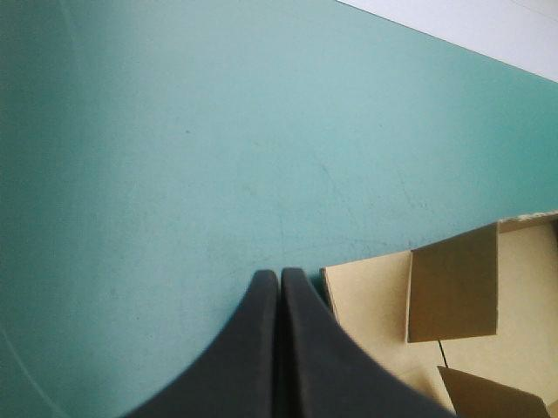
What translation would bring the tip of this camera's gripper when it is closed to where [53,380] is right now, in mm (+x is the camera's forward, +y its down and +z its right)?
(154, 90, -141)

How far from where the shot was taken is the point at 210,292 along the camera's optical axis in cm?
33.9

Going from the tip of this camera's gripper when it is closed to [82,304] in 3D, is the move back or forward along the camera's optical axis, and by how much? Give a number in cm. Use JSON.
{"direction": "forward", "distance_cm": 17.8}

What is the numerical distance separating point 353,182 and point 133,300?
24.6 centimetres

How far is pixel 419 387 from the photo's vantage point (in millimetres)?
370

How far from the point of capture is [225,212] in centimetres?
37.4

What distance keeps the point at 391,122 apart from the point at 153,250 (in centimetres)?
32.3

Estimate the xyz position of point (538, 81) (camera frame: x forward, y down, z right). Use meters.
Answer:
(0.716, -0.175, 0.432)

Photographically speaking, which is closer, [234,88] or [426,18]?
[234,88]

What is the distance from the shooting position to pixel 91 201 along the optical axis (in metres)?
0.330

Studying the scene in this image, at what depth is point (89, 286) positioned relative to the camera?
1.000ft

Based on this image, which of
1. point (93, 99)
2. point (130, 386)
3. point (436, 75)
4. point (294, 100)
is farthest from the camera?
point (436, 75)

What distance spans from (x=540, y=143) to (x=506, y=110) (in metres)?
0.068

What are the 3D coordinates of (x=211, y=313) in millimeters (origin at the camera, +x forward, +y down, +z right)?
(332, 97, -49)

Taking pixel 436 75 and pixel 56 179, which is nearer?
pixel 56 179

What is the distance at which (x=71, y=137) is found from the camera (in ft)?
1.130

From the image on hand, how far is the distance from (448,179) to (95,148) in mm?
390

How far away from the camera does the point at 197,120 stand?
0.402 meters

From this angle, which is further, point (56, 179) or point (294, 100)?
point (294, 100)

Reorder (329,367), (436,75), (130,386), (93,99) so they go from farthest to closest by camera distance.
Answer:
(436,75), (93,99), (130,386), (329,367)

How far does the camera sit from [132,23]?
0.418m

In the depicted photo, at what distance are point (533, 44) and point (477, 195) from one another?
409 mm

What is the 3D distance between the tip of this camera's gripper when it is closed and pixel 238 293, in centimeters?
23.7

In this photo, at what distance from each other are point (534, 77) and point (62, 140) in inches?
28.25

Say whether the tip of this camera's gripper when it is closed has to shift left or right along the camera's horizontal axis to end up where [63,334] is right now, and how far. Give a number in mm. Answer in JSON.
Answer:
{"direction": "left", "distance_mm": 141}

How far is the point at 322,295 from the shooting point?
379mm

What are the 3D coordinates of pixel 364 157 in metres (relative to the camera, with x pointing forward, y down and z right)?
(0.474, -0.034, 0.097)
